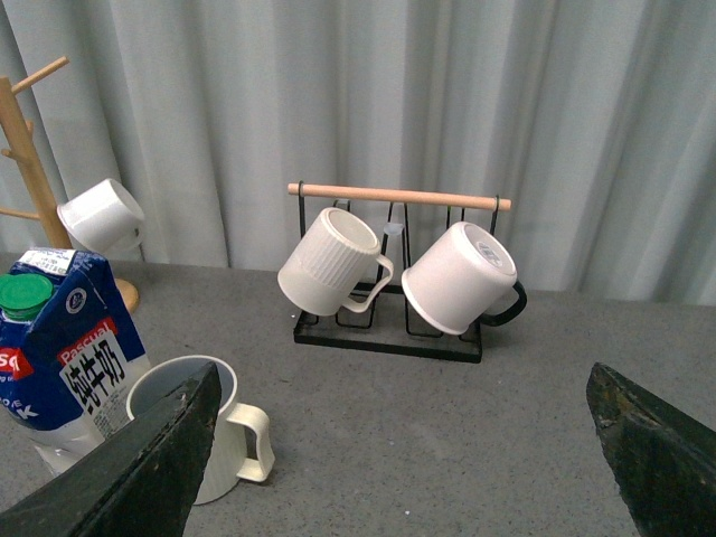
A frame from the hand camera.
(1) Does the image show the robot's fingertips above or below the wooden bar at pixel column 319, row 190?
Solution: Below
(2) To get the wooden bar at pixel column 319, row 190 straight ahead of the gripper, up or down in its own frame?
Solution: Down
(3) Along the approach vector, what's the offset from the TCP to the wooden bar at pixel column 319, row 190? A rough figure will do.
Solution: 41 cm
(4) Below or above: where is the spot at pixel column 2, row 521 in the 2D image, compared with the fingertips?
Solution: Below
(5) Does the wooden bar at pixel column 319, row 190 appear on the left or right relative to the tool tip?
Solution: Left
